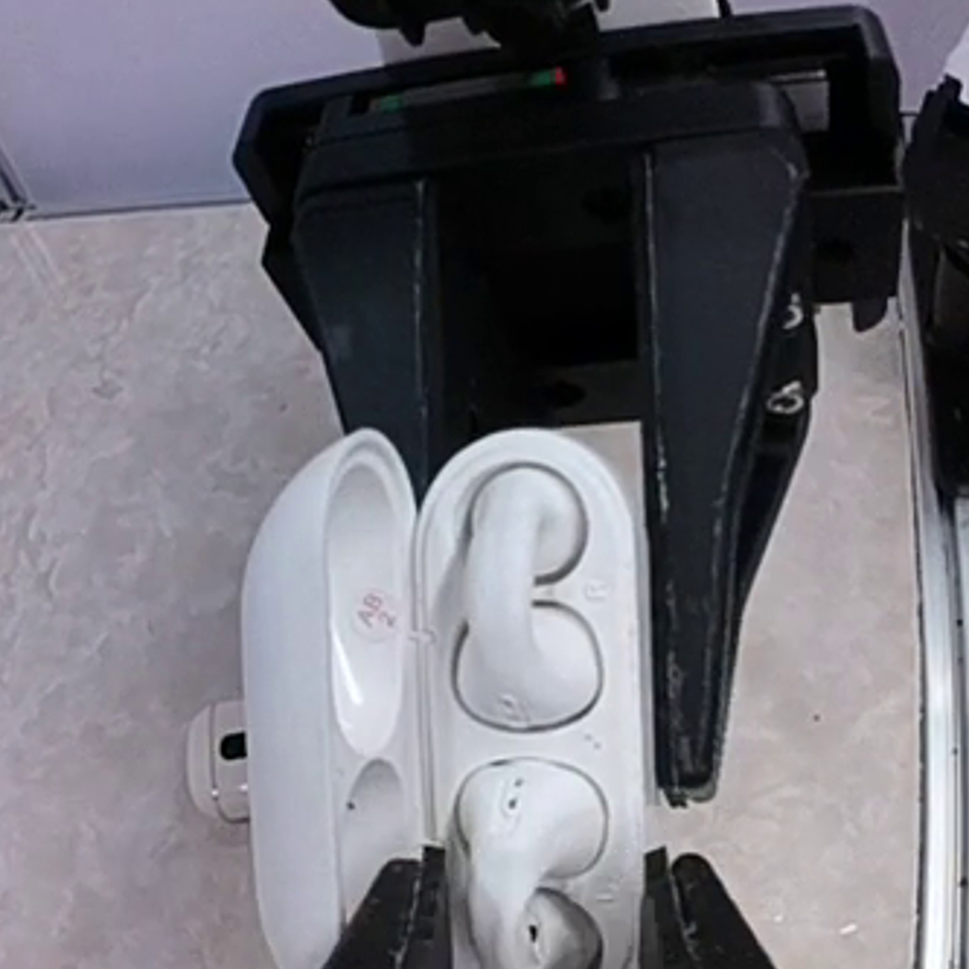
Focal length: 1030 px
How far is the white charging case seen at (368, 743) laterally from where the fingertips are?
1.6cm left.
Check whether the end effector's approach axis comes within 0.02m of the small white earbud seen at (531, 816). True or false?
True.
